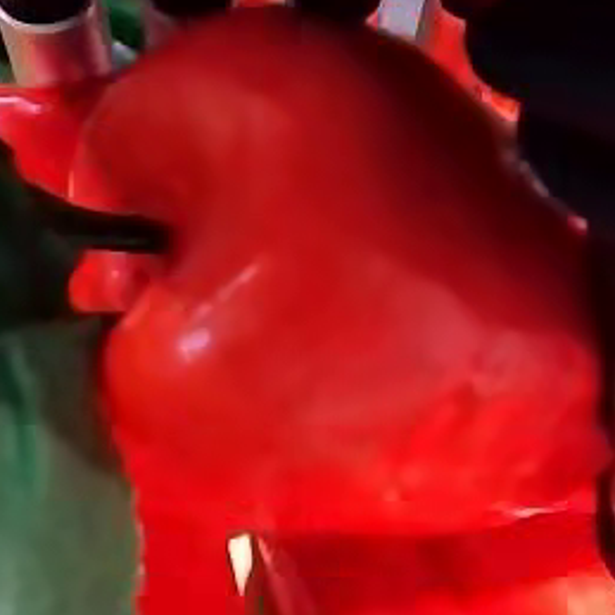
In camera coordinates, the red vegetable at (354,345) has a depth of 7.4 cm.
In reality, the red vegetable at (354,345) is 4.7 cm wide.
